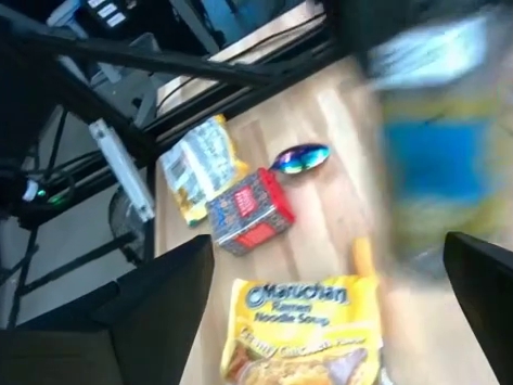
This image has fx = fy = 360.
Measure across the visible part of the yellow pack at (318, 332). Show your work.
Actual size: about 13.7 cm
Opposite edges: (228, 332), (381, 332)
Size in the image = 381 - 228 = 153 px
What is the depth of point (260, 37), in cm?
60.9
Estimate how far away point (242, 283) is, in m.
0.347
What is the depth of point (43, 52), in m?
0.397
